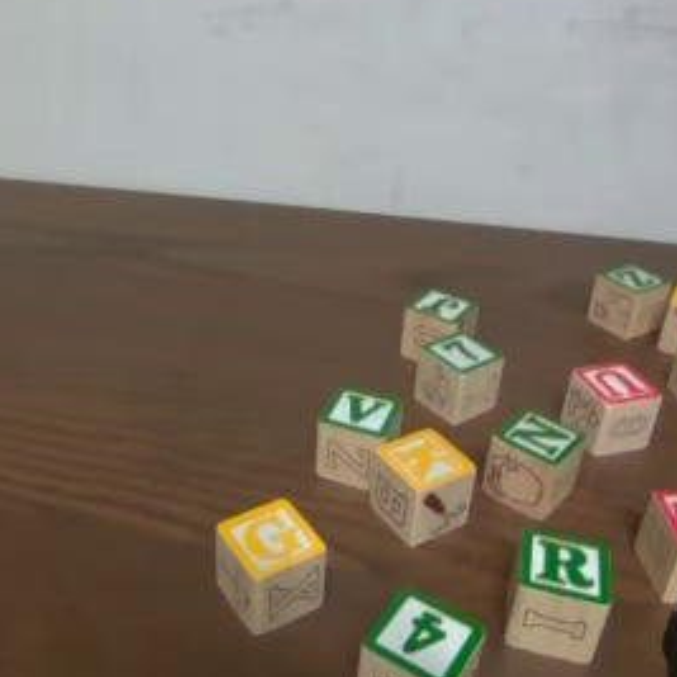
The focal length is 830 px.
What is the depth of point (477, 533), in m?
0.336
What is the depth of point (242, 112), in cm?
60.6
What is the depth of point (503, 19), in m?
0.536
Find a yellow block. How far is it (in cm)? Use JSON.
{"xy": [272, 538], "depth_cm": 29.2}
